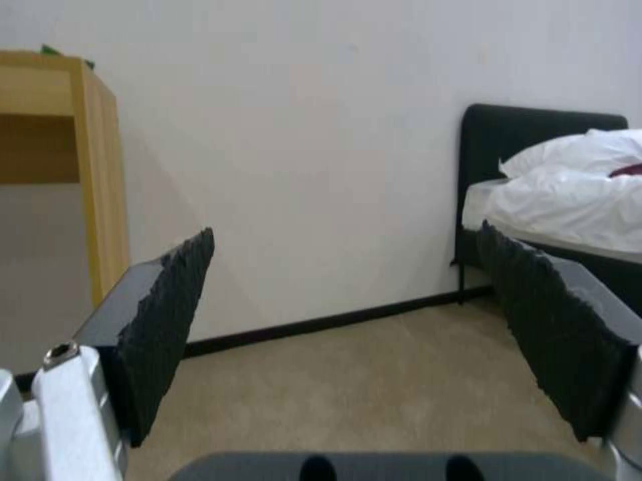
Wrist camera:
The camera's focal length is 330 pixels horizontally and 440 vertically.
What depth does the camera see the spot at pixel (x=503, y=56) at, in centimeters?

183cm

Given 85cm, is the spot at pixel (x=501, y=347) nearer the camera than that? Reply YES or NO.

NO

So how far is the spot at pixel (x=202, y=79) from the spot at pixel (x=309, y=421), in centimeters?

104cm

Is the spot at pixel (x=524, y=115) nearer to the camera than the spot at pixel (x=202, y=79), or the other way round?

the spot at pixel (x=202, y=79)

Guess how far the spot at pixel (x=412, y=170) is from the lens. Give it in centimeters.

173cm

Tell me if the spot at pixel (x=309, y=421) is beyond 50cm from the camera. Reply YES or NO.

YES

